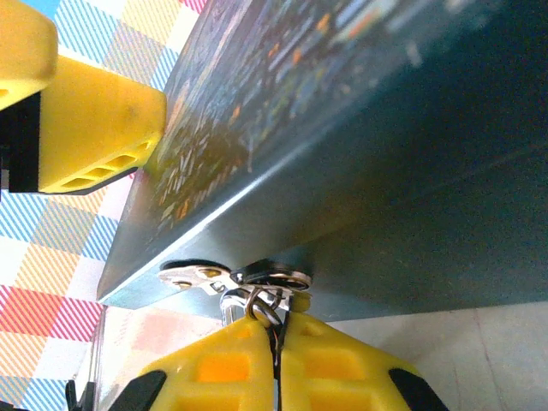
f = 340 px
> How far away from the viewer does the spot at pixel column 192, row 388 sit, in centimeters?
Around 6.0 cm.
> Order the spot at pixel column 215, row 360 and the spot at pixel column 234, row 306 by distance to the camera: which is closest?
Going with the spot at pixel column 215, row 360.
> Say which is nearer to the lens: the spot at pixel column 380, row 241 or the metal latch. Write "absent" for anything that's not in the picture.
The spot at pixel column 380, row 241 is closer.
